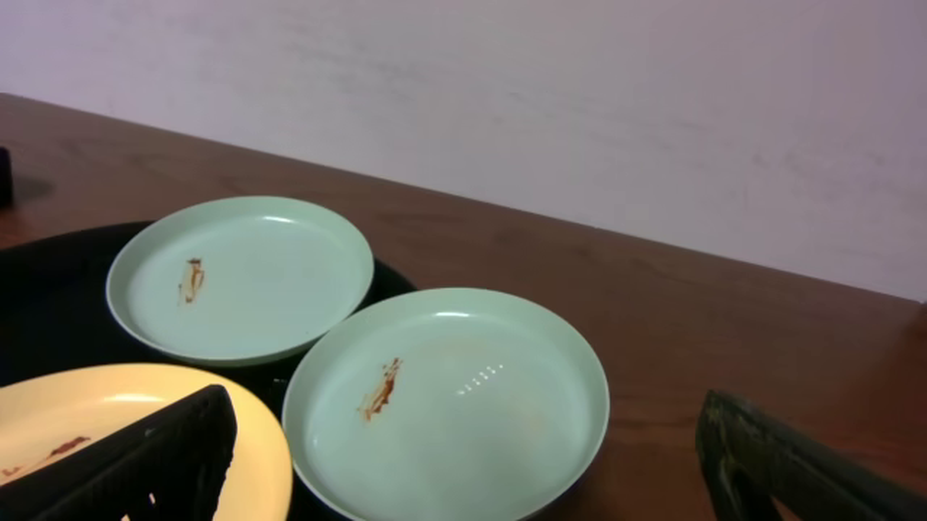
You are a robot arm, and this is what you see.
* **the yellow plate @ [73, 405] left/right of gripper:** Left.
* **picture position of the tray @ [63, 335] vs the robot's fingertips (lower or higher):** Higher.
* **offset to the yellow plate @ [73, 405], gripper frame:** Left: 20.3 cm; down: 10.1 cm; forward: 11.7 cm.
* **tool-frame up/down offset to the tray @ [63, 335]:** Down: 9.4 cm.
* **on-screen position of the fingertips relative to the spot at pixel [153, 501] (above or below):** Above.
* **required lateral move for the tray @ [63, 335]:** Left.
